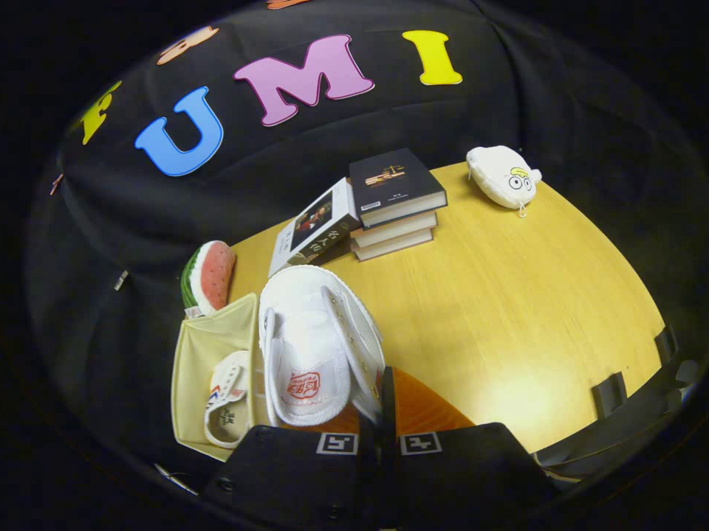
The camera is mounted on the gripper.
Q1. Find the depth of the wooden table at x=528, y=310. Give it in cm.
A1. 31.1 centimetres

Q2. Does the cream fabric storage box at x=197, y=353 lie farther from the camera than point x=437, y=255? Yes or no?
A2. no

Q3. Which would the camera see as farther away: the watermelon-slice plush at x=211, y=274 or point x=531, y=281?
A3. the watermelon-slice plush at x=211, y=274

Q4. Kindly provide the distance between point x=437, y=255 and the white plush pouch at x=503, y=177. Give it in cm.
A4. 25.8 centimetres

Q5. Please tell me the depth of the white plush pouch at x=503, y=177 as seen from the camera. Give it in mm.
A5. 425 millimetres

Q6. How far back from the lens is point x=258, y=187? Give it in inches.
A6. 29.4 inches

